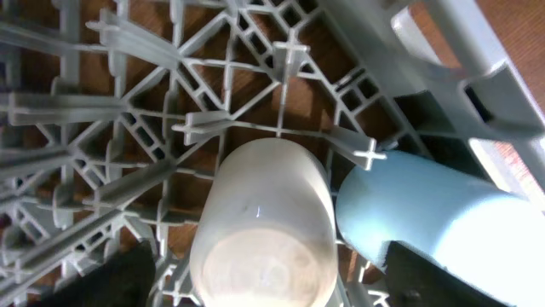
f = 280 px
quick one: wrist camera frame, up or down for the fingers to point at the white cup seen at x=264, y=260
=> down
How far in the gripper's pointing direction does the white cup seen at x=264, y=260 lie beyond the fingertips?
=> 1.0 cm
